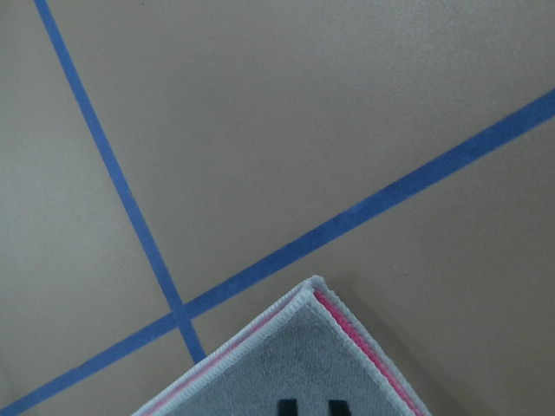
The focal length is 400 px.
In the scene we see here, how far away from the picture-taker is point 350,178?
0.204m

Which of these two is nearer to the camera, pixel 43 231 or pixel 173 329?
pixel 173 329

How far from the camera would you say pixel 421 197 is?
190 millimetres

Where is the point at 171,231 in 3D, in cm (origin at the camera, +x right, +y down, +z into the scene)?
(-6.6, 1.6, 24.8)

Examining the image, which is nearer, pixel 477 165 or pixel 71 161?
pixel 477 165

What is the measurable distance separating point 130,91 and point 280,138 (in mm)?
114

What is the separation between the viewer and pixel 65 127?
0.939 feet

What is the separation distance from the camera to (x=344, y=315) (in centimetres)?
20.2

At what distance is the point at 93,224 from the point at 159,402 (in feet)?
0.410

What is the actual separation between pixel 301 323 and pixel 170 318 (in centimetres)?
8.8

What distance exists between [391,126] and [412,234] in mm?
53

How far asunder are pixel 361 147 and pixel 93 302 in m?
0.207

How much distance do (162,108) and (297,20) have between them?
98 mm

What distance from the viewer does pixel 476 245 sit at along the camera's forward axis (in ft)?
0.592

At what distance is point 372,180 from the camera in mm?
199

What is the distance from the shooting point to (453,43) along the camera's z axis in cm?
18.5

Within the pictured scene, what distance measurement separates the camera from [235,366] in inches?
8.90

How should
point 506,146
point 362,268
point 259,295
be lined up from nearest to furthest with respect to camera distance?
point 506,146
point 362,268
point 259,295

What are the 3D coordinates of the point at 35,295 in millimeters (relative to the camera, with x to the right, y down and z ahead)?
(-181, 67, 298)

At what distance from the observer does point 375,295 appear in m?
0.198

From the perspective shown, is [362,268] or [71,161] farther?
[71,161]

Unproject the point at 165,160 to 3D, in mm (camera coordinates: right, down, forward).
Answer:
(-70, -29, 251)

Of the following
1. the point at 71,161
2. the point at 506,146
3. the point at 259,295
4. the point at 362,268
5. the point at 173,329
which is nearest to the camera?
the point at 506,146
